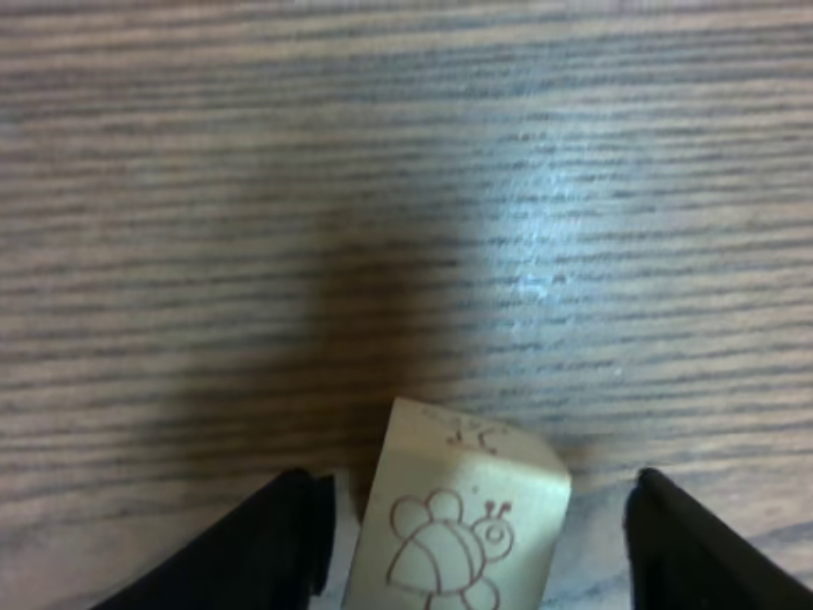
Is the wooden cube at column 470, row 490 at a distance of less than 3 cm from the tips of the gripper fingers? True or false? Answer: True
